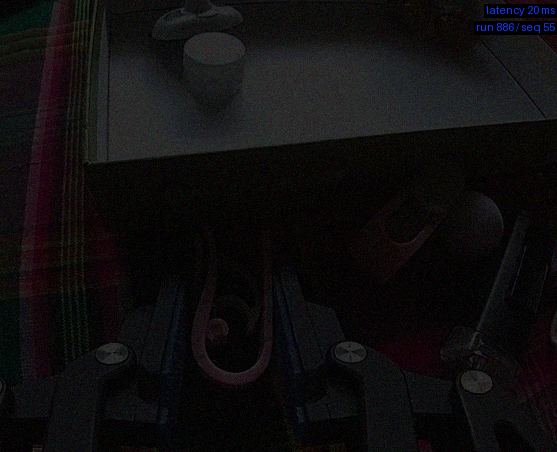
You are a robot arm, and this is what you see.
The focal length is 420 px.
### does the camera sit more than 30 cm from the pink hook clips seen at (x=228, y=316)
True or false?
False

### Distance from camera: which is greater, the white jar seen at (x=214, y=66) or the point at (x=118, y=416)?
white jar seen at (x=214, y=66)

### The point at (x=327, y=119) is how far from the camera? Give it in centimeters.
17.5

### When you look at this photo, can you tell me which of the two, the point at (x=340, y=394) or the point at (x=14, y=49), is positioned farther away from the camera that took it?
point at (x=14, y=49)

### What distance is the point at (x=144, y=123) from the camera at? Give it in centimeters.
15.9

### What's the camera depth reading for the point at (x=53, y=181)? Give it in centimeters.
14.1

